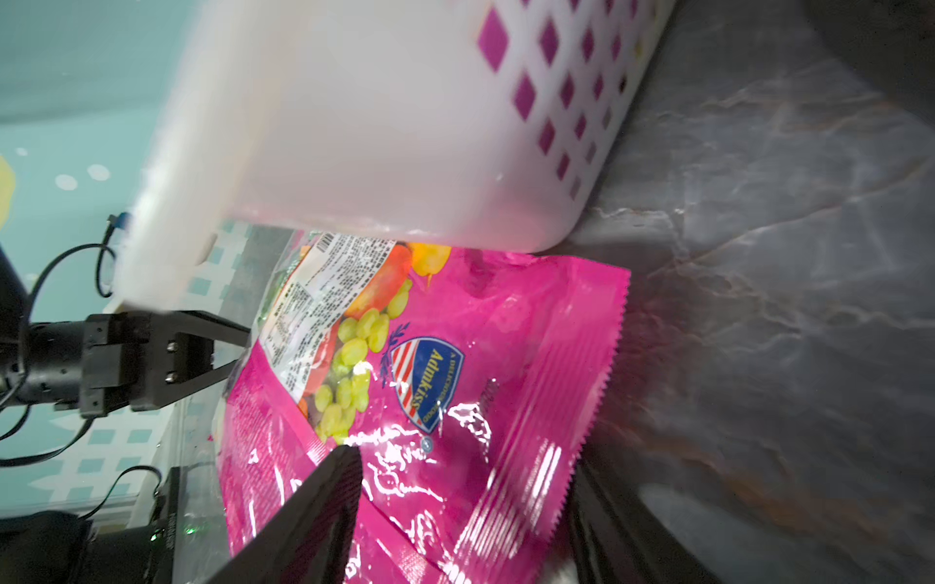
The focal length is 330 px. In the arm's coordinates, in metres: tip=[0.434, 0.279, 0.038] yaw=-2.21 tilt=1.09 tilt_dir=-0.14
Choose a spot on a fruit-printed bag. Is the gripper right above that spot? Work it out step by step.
Fruit-printed bag: pixel (436, 355)
Going straight down, the gripper lands at: (468, 469)
Error right in the picture ≈ -0.009 m
Error up in the picture ≈ 0.032 m
Picture right, in the arm's axes = (cos(yaw), sin(yaw)) = (cos(-2.21), sin(-2.21)) = (-0.597, -0.803)
Picture up, in the arm's axes = (-sin(yaw), cos(yaw)) = (0.803, -0.597)
Move = error right × picture right + error up × picture up = -0.009 × (-0.597, -0.803) + 0.032 × (0.803, -0.597) = (0.031, -0.012) m
Goal = tip + move = (0.434, 0.279) + (0.031, -0.012) = (0.465, 0.267) m
Length of the move = √(0.031² + (-0.012)²) = 0.033 m
Lined up (within 0.02 m)? 0.033 ≥ 0.02, so no
